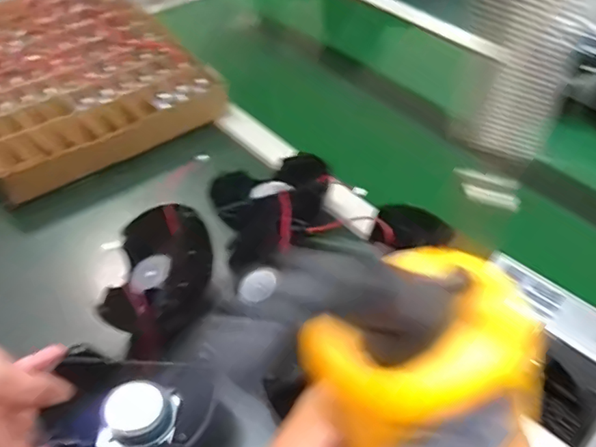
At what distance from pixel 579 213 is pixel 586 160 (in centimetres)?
10.2

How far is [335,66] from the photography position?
129.5cm

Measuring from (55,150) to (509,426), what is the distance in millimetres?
673

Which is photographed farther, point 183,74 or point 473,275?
point 183,74

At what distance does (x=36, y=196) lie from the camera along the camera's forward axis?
0.705m

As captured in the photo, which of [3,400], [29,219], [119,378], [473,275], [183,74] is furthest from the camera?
[183,74]

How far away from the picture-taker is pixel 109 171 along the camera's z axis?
2.407 feet

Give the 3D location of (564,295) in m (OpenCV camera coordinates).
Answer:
(0.188, 0.051, 0.367)

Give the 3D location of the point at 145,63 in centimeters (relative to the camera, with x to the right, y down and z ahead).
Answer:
(-22.4, -23.8, 81.4)

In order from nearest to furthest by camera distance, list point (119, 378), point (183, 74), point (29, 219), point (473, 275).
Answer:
point (473, 275) < point (119, 378) < point (29, 219) < point (183, 74)

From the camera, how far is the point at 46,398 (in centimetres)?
41.6

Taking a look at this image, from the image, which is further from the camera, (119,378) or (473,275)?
(119,378)

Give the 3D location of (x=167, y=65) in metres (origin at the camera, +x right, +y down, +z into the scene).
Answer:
(-0.189, -0.233, 0.801)

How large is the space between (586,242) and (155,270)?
2.723 ft

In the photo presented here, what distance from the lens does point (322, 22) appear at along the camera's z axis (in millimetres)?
1227

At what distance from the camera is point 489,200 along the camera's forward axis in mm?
1093

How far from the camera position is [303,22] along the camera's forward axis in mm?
1231

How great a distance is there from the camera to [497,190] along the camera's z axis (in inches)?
42.63

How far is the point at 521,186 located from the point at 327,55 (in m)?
0.544

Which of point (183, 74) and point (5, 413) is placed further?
point (183, 74)

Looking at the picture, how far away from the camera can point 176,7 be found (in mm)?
1195

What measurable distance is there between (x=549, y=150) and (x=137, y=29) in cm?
77.5

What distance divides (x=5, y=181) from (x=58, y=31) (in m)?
0.367
